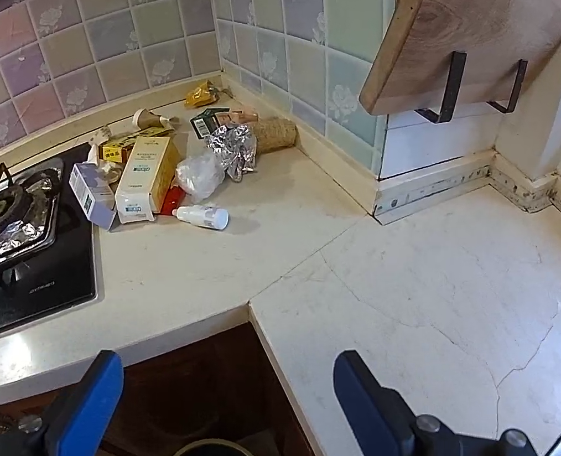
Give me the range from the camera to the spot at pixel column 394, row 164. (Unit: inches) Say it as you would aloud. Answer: Fifteen inches
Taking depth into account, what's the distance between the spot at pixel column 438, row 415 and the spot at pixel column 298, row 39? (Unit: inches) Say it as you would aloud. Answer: Eighteen inches
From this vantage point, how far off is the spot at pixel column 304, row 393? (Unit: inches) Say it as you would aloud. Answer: Ten inches
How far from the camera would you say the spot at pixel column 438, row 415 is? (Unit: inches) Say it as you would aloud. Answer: Nine inches
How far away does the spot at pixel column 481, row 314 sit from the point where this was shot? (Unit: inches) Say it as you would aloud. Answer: Twelve inches
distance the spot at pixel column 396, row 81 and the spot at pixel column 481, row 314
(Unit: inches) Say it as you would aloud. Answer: Nine inches
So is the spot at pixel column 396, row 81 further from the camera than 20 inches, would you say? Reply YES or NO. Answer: NO
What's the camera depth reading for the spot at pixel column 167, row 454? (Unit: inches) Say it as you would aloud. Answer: Twenty-six inches
